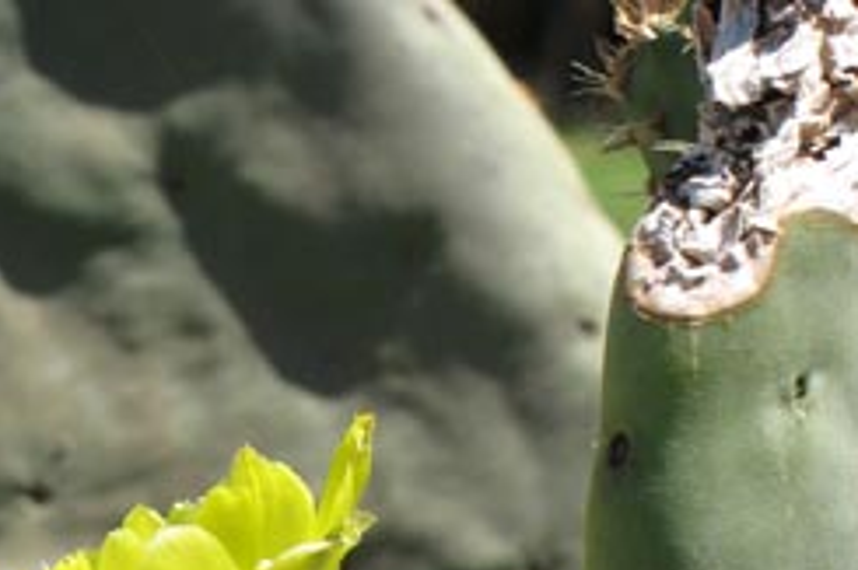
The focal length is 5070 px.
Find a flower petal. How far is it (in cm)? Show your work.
Position in the image: (253, 508)
Endpoints: (173, 519), (313, 501)
Apparent span = sqrt((313 - 173)**2 + (519 - 501)**2) = 141 px
True span ~ 1.9 cm
Depth = focal length * true span / apparent span = 5070 * 1.9 / 141 = 68.3 cm
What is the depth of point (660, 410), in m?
0.638
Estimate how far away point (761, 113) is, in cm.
65.4
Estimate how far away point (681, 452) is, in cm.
63.7
